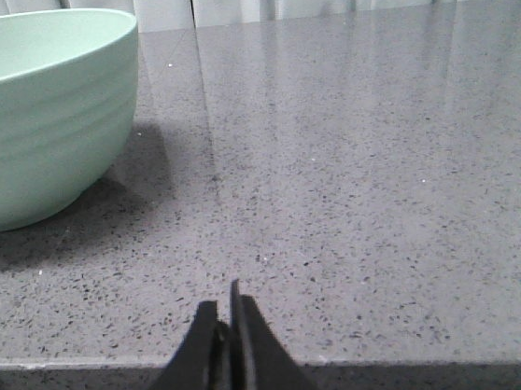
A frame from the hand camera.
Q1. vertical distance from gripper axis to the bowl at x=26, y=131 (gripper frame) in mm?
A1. 31 millimetres up in the tool frame.

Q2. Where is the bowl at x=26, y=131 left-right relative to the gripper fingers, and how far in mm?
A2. It comes to 89 millimetres left.

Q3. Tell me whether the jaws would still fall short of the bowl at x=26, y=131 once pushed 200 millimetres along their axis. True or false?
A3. false

